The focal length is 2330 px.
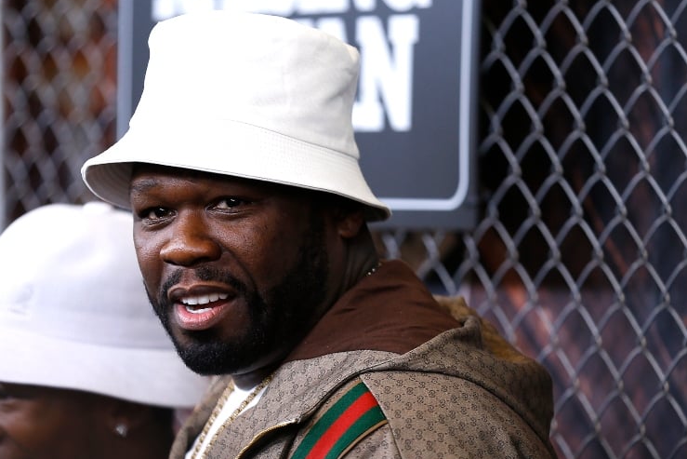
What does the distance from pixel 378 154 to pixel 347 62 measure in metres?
1.76

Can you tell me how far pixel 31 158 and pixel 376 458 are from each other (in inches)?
148

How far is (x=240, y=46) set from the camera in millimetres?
3643

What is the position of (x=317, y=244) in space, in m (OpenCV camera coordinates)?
(-0.04, 0.02, 3.76)

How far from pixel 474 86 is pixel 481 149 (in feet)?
0.88

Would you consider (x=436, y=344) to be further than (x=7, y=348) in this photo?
No

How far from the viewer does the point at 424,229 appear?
5.59 metres

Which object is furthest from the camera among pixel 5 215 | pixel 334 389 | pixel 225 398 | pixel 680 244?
pixel 5 215

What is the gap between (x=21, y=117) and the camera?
6.73 meters

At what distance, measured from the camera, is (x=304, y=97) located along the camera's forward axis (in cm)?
366

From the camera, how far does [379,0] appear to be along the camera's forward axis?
219 inches

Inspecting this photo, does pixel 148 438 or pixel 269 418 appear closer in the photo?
pixel 269 418

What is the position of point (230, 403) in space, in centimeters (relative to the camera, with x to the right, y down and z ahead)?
(-20, 31, 416)

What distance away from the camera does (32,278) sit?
474 cm

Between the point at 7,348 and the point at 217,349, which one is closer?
the point at 217,349

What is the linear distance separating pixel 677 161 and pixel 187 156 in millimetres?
1924

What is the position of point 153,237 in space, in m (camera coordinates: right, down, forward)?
(-0.31, 0.01, 3.77)

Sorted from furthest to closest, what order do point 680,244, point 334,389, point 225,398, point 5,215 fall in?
point 5,215
point 680,244
point 225,398
point 334,389

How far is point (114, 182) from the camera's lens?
4.26 metres

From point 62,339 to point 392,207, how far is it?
107cm

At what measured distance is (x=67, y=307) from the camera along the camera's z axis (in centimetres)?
473

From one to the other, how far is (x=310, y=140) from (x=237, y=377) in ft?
1.77

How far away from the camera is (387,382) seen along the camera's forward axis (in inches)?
130
